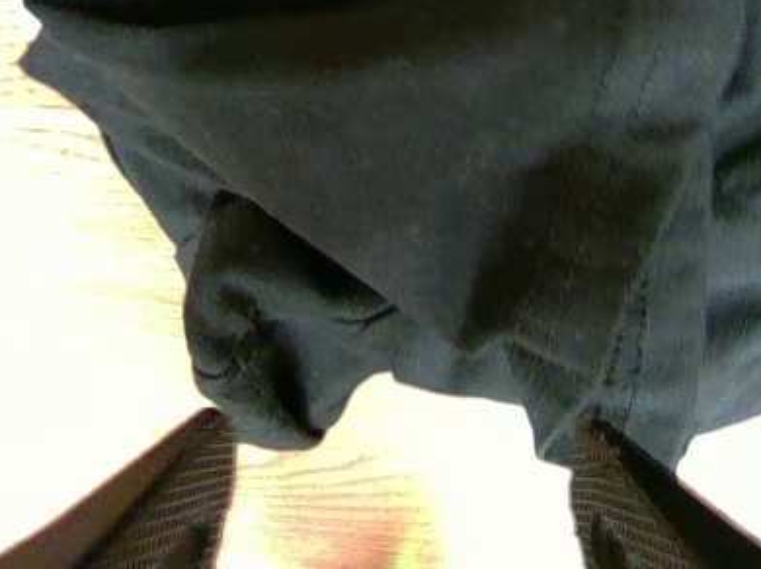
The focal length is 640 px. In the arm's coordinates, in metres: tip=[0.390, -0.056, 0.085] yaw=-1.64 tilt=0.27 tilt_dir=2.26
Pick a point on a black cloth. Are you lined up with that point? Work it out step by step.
Black cloth: pixel (562, 127)
Going straight down, the gripper lands at: (458, 200)
Error right in the image ≈ 0.021 m
Error up in the image ≈ 0.019 m
Image right, in the arm's axes = (cos(yaw), sin(yaw)) = (cos(-1.64), sin(-1.64)) = (-0.069, -0.998)
Image up, in the arm's axes = (-sin(yaw), cos(yaw)) = (0.998, -0.069)
Move = error right × image right + error up × image up = 0.021 × (-0.069, -0.998) + 0.019 × (0.998, -0.069) = (0.018, -0.022) m
Target = tip + move = (0.390, -0.056) + (0.018, -0.022) = (0.408, -0.078) m
Distance to move = √(0.018² + (-0.022)²) = 0.028 m
Lined up (within 0.02 m)? 0.028 ≥ 0.02, so no
